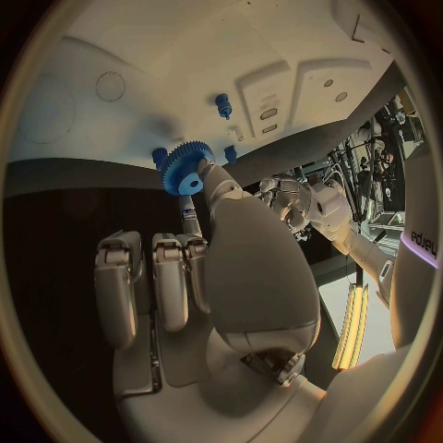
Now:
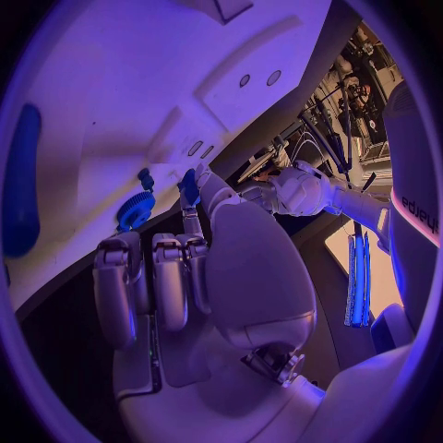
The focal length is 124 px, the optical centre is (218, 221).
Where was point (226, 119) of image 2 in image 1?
[300, 107]
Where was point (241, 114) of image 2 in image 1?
[308, 113]
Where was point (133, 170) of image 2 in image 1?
[221, 83]
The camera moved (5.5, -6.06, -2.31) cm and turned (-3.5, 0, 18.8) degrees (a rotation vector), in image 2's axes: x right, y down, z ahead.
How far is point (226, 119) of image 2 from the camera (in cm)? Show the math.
Match in image 1: (300, 107)
Lens distortion: too large to triangulate
Estimated depth ≈ 13.5 cm
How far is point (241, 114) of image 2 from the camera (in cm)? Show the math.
Match in image 1: (308, 113)
Lens distortion: too large to triangulate
Estimated depth ≈ 14.7 cm
